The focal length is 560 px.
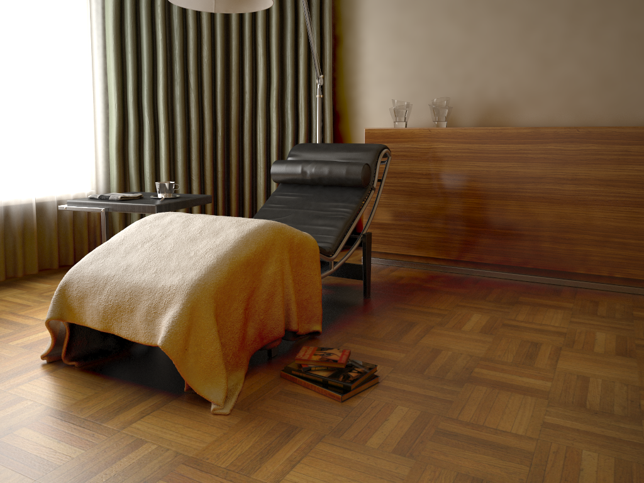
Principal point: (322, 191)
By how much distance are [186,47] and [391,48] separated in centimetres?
143

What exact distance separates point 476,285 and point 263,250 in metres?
1.61

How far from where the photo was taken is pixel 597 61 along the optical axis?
3.37 m

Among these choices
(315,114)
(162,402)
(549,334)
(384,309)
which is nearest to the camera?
(162,402)

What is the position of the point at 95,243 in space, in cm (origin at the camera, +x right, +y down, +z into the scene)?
(-147, 34, 360)

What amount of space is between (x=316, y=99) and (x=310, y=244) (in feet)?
6.04

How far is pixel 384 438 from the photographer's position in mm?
1533

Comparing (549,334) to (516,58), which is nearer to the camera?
(549,334)

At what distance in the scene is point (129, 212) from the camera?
2594mm

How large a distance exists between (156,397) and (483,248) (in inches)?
86.3

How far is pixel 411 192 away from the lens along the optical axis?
11.6ft

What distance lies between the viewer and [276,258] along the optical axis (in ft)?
6.77

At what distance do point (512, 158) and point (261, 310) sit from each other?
190 centimetres

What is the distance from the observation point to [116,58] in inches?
139

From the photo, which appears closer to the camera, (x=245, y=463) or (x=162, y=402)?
(x=245, y=463)

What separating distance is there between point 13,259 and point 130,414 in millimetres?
1899

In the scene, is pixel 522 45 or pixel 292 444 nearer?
pixel 292 444

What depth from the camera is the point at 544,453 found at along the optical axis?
1466 mm

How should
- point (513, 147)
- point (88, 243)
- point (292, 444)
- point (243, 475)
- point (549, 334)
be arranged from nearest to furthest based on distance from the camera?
point (243, 475), point (292, 444), point (549, 334), point (513, 147), point (88, 243)

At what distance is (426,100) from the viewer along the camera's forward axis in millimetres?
3881

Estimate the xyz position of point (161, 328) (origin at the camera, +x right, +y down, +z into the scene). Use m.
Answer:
(-0.49, 0.42, 1.70)

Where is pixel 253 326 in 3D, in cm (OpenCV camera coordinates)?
(-24, 48, 199)

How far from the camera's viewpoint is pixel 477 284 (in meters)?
3.17
